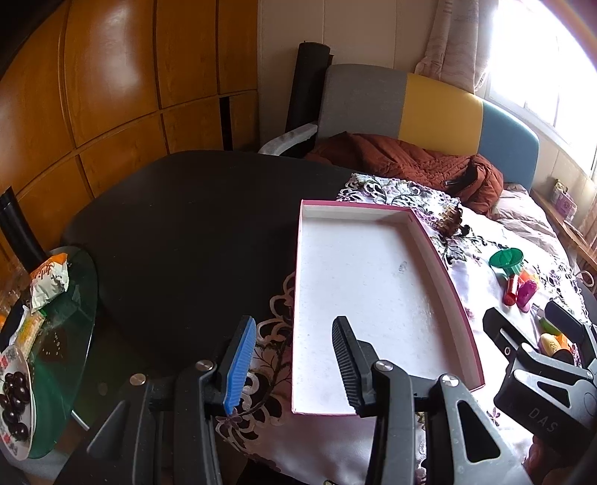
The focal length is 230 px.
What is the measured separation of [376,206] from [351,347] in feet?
1.007

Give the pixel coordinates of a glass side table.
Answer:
(63, 336)

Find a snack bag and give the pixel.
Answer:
(50, 280)

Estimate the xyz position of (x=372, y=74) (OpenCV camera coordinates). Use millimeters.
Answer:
(353, -836, 730)

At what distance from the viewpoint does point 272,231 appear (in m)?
0.344

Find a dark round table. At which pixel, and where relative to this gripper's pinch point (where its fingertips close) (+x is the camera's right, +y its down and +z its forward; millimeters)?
(187, 224), offset (-182, -97, 231)

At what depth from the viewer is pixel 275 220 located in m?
0.364

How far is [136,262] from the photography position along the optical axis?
300 mm

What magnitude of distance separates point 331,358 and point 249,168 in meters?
0.467

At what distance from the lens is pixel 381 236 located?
13.06 inches

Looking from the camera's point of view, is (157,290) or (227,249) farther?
(227,249)

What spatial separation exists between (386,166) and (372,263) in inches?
19.71

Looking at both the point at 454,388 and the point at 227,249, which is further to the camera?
the point at 227,249

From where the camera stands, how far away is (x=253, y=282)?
0.897 feet

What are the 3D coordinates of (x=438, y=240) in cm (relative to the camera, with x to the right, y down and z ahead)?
(24.8, -3.5, 33.6)

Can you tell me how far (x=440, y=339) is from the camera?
0.208 metres

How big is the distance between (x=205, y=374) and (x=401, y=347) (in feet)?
0.664

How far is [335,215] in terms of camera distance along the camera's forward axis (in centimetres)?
36.0

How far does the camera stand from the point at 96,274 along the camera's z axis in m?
0.282

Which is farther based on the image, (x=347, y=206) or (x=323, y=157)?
(x=323, y=157)
